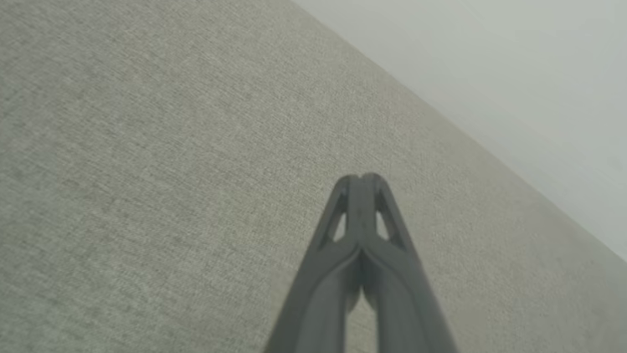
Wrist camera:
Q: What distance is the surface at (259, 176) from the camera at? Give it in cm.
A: 24.1cm, roughly.
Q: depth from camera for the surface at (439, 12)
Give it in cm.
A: The depth is 58.3cm.
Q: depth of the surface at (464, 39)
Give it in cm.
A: Estimated at 60.0cm.
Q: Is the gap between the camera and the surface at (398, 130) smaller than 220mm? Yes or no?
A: No
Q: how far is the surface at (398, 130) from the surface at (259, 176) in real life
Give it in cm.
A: Just about 16.1cm.
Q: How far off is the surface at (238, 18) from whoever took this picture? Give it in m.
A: 0.324m, roughly.
